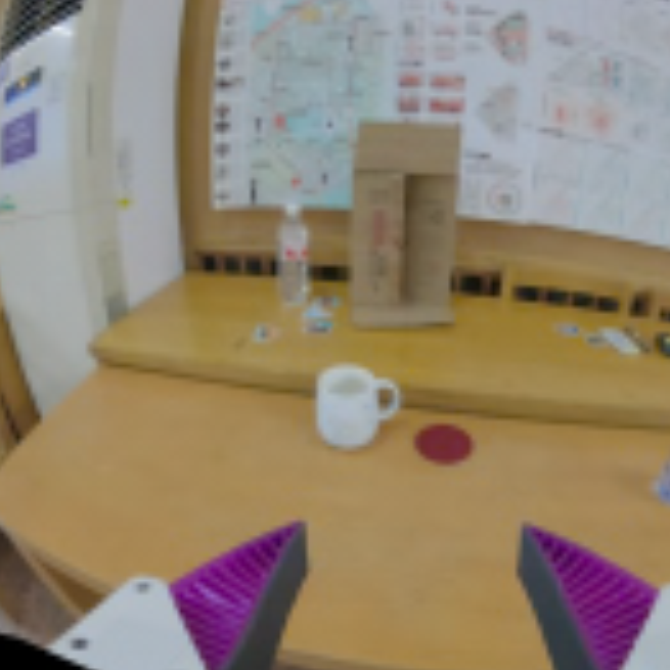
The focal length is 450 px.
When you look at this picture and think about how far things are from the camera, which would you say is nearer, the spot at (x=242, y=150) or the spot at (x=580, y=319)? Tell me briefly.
Closer: the spot at (x=580, y=319)
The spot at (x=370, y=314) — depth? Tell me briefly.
Somewhere near 37.4 inches.
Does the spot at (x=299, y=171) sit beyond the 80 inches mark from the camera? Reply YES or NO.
NO.
